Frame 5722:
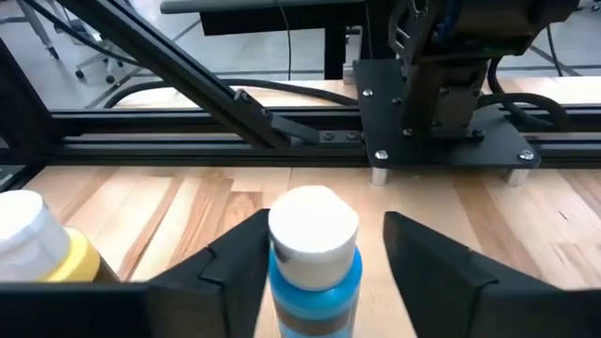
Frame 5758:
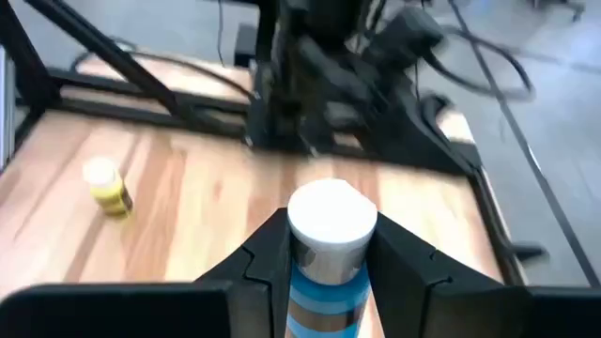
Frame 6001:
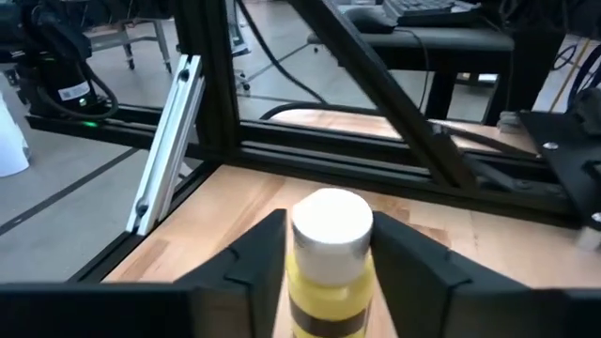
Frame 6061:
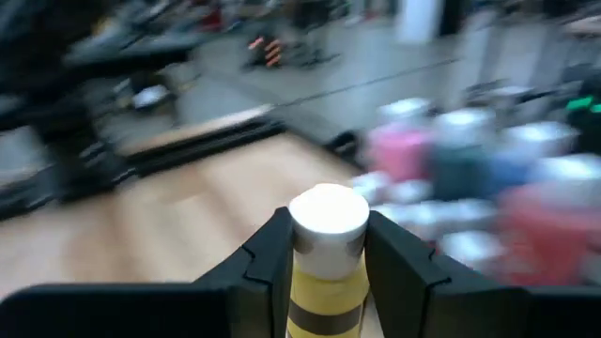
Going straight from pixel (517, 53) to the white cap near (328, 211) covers 4.33 metres.
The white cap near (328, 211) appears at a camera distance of 0.10 metres.
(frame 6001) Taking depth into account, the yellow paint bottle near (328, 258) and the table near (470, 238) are 0.17 metres apart.
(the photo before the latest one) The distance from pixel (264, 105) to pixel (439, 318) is 2.62 metres.
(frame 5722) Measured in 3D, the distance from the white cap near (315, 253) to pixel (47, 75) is 3.34 metres.
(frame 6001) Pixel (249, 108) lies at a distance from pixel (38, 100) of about 2.23 metres.
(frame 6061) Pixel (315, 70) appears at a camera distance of 4.35 metres.
